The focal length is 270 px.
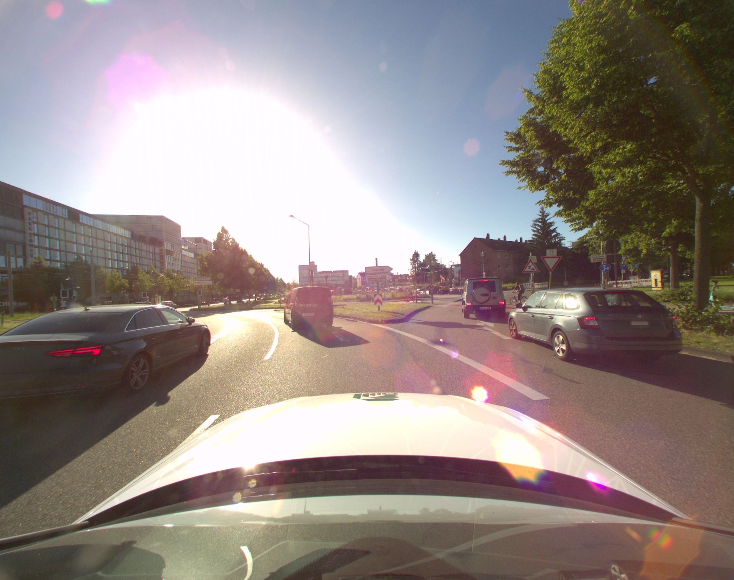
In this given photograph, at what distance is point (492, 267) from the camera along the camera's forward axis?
65.2 m

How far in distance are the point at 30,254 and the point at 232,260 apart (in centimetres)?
5806

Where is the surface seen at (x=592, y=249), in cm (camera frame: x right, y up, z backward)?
(5212, 904, -6502)

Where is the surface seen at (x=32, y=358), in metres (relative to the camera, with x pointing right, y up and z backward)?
(-3.97, -0.81, -3.21)

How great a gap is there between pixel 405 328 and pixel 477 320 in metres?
3.86

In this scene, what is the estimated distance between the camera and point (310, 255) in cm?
3266

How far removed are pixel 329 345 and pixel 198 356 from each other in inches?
122

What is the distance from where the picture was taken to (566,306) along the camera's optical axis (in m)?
5.48

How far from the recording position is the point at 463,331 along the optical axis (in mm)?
9325

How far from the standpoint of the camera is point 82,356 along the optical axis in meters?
3.51

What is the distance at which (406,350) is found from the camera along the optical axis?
6.75m

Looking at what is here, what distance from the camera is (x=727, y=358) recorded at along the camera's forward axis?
17.0 ft

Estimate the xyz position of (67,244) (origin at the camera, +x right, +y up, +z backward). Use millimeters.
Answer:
(-84291, 12002, -76025)

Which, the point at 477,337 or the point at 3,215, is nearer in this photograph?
the point at 477,337

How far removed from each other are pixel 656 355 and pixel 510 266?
70.3 meters

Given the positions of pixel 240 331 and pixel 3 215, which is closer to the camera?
pixel 240 331

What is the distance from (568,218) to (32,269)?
84595mm

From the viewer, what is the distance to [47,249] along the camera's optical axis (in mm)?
70247

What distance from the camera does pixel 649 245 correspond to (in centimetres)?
1672

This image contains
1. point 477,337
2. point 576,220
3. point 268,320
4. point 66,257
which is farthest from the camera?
point 66,257

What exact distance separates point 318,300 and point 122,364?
7254 mm

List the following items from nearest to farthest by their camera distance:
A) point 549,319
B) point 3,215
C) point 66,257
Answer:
1. point 549,319
2. point 3,215
3. point 66,257

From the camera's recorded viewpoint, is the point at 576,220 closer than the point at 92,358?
No
